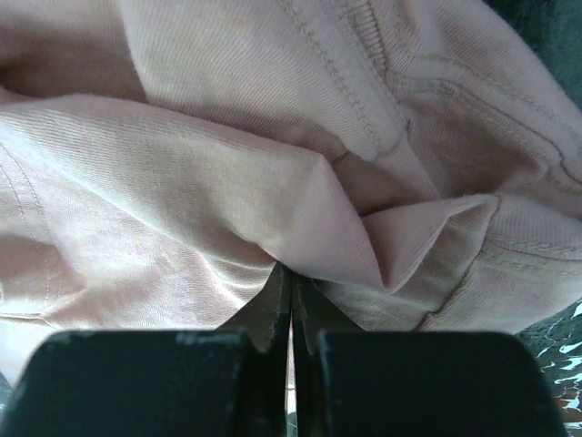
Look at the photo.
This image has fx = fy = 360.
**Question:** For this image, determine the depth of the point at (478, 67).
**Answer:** 8.7 cm

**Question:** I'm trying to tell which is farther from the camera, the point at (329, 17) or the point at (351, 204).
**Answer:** The point at (351, 204)

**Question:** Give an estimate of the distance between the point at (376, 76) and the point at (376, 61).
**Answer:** 0.4 cm

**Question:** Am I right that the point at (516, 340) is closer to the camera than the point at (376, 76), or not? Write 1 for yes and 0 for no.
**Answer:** 1

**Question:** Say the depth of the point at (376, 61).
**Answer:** 8.8 cm

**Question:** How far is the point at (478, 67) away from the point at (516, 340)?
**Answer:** 7.7 cm

